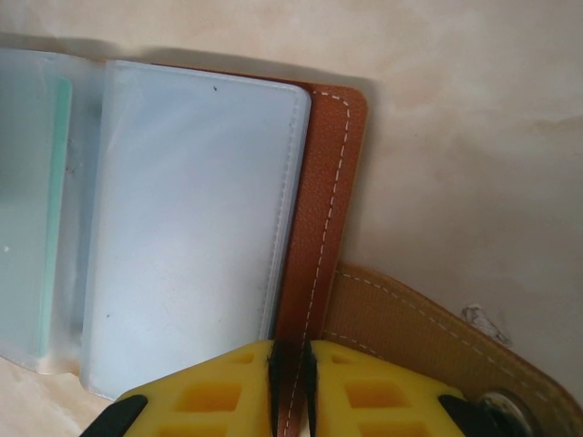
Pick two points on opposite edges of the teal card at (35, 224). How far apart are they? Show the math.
Real size ≈ 8.5 cm
Endpoints: (35, 71), (35, 356)
Size in pixels = 356 - 71 = 285 px
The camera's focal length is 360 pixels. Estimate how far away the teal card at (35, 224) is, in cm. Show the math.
Distance from the camera = focal length × real size / size in pixels = 360 × 8.5 / 285 = 10.7 cm
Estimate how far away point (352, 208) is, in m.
0.088
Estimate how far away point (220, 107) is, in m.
0.084
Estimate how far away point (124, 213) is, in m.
0.095
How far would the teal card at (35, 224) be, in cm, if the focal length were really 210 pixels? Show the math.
Distance from the camera = focal length × real size / size in pixels = 210 × 8.5 / 285 = 6.3 cm
